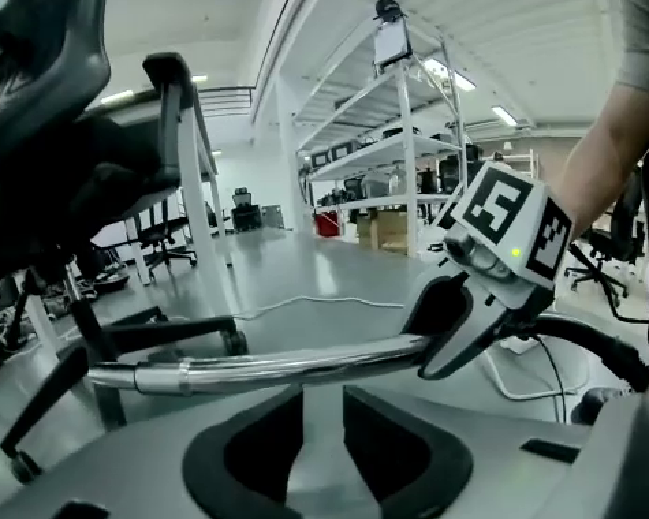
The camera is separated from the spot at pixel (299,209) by 3023 millimeters.
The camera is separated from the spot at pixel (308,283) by 1035 millimeters.
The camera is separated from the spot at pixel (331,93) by 2036 millimeters.
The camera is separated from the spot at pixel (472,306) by 153 millimeters.
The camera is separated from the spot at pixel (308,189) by 2802 millimeters.
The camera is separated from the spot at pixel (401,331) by 213 millimeters.
